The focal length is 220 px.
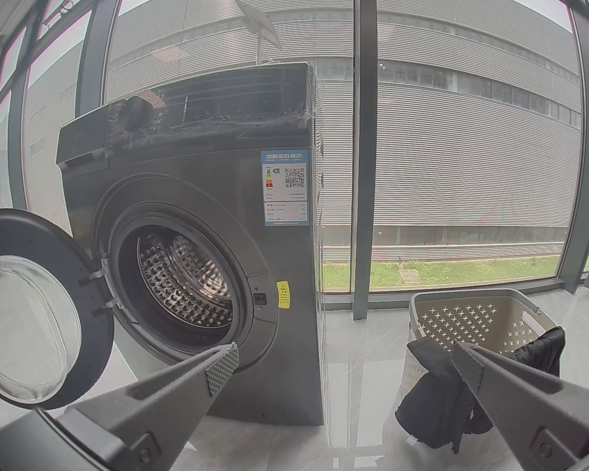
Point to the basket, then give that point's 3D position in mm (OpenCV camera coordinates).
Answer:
[476,321], at (549, 274, 513)

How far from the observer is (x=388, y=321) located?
36.36 inches

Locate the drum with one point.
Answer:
[182,278]

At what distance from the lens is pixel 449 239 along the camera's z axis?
36.48 inches

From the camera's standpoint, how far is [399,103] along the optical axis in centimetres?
77.9

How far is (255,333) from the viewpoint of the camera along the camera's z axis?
0.419 m

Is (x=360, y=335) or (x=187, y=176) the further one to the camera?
(x=360, y=335)

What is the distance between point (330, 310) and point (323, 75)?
107.6 cm

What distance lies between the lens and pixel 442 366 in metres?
0.300

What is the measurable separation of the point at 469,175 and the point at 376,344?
88.1cm

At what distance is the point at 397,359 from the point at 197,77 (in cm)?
97.6

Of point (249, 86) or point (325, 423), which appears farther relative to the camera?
point (325, 423)

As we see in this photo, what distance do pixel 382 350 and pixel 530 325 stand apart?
537mm

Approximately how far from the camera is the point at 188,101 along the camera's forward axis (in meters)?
0.295

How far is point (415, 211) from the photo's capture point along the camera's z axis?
3.000 ft

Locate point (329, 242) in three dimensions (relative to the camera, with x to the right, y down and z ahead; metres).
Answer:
(0.159, 0.033, 1.019)

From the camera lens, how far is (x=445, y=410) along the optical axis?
302 millimetres

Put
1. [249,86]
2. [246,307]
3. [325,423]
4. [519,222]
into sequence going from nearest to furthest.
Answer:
[249,86] < [246,307] < [325,423] < [519,222]

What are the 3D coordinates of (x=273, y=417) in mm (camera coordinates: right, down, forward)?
(-78, 494, 513)
